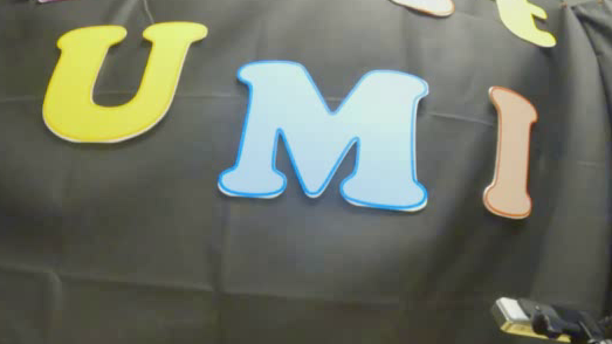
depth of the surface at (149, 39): 78.7 cm.
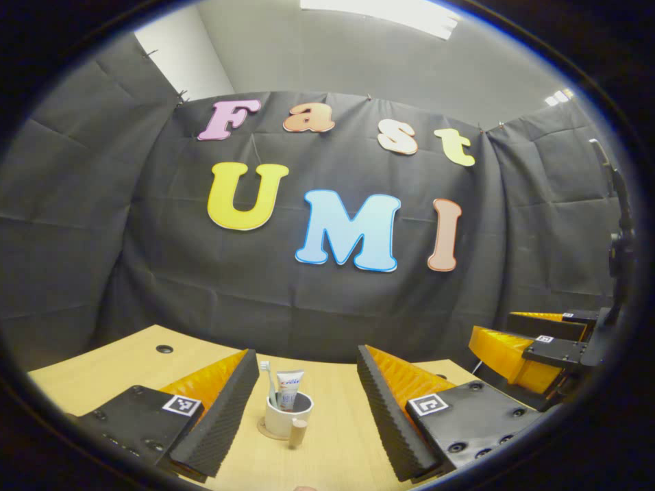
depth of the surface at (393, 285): 86.6 cm.
